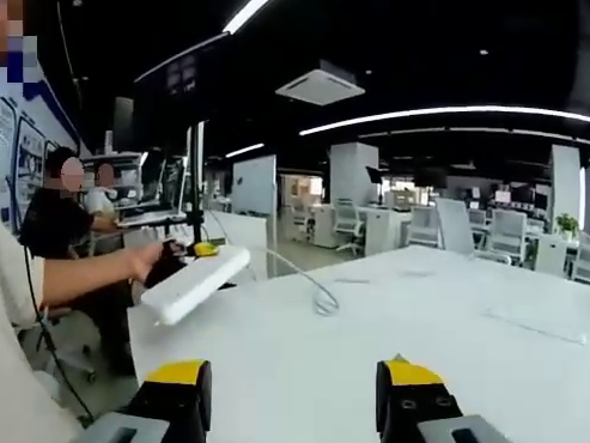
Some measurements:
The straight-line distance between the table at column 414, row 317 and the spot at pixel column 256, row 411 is 34.0 centimetres.
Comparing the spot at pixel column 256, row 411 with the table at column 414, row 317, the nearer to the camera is the spot at pixel column 256, row 411.
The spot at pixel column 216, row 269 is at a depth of 42.2 centimetres.
